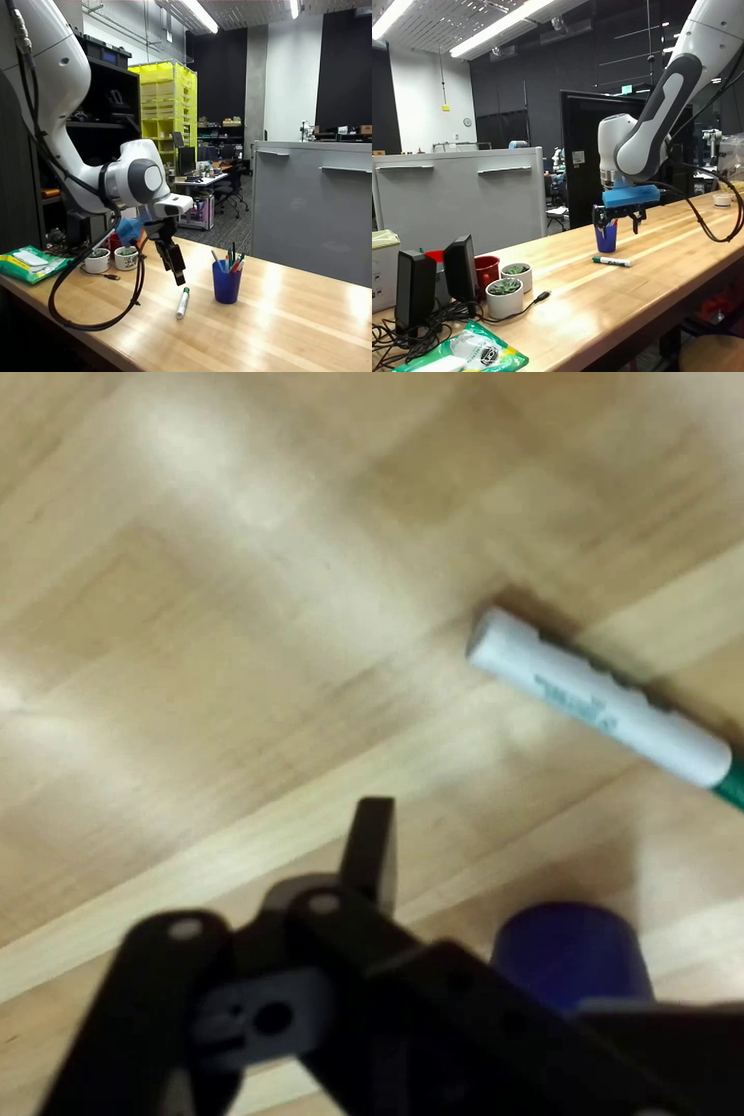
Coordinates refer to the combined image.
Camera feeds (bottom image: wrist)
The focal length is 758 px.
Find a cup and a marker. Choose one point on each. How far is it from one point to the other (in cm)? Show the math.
Cup: at (569, 956), depth ≈ 27.9 cm
Marker: at (628, 718), depth ≈ 23.8 cm
Offset in the image plane ≈ 8.7 cm
Depth offset = 27.9 - 23.8 = 4.1 cm
Total distance = sqrt(offset in the image plane^2 + depth offset^2) = sqrt(8.7^2 + 4.1^2) = 9.6 cm
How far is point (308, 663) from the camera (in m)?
0.254
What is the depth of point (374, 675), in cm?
25.4
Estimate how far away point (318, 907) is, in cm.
11.2
